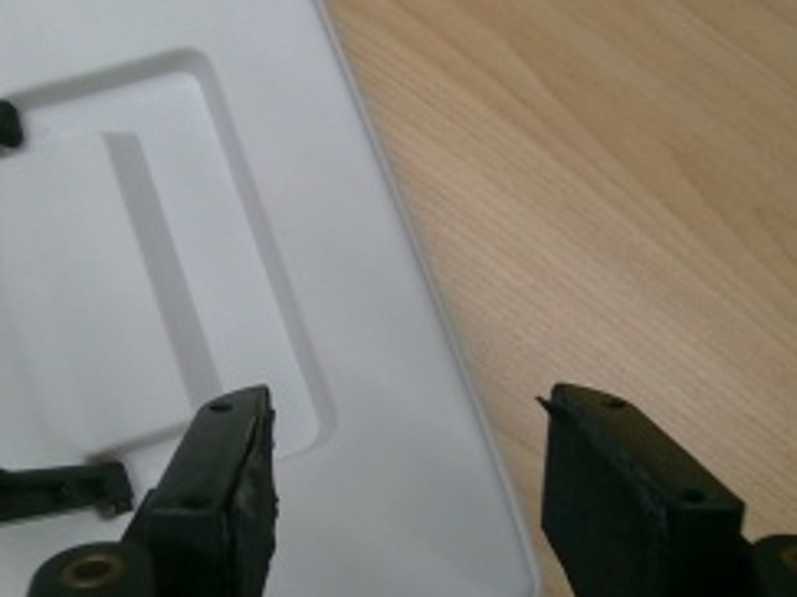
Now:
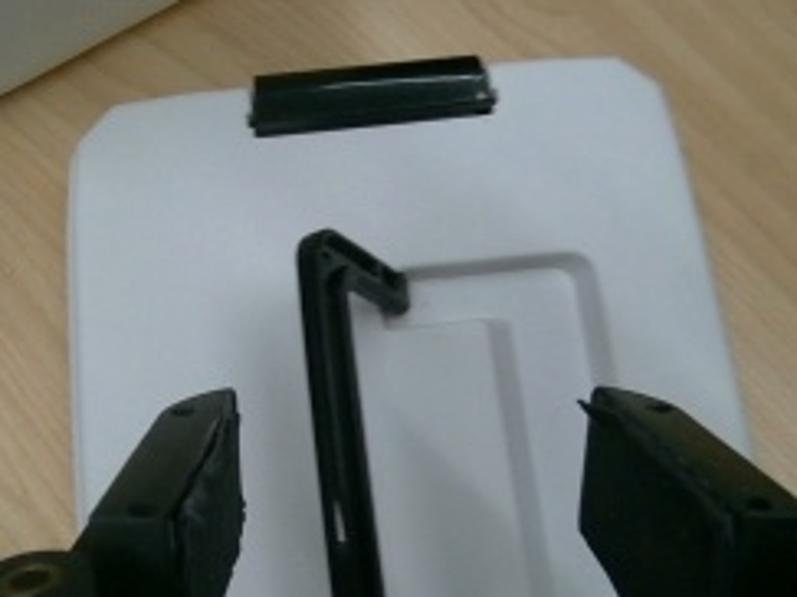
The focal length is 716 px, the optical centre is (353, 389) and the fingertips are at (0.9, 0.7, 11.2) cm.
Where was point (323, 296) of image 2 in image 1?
out of view
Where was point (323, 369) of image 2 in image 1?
out of view
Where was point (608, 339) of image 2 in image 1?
[236, 132]
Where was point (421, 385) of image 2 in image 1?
[43, 210]
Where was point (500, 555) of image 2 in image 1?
[149, 364]
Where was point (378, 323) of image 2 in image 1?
out of view
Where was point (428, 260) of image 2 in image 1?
[32, 82]
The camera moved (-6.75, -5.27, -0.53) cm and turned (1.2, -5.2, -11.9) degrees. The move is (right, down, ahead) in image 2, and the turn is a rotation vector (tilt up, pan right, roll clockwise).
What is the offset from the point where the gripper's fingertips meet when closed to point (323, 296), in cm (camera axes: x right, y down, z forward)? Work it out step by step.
Match in image 1: out of view, so can't triangulate
Depth by eye ≈ 14.6 cm
Right of the camera = (x - centre x) × depth / focal length = (323 - 353) × 14.6 / 716 = -0.6 cm
Down from the camera = (y - centre y) × depth / focal length = (296 - 389) × 14.6 / 716 = -1.9 cm
From the fingertips = (right, down, depth) - fingertips = (-0.6, -1.9, 14.6) - (0.9, 0.7, 11.2) = (-1.5, -2.6, 3.4) cm
If I closed now, would that point be between the fingertips? no
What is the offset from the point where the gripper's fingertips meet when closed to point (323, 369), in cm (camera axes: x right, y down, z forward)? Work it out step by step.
Match in image 1: out of view, so can't triangulate
Depth by eye ≈ 14.1 cm
Right of the camera = (x - centre x) × depth / focal length = (323 - 353) × 14.1 / 716 = -0.6 cm
Down from the camera = (y - centre y) × depth / focal length = (369 - 389) × 14.1 / 716 = -0.4 cm
From the fingertips = (right, down, depth) - fingertips = (-0.6, -0.4, 14.1) - (0.9, 0.7, 11.2) = (-1.5, -1.1, 2.9) cm
If I closed now, would that point be between the fingertips? no
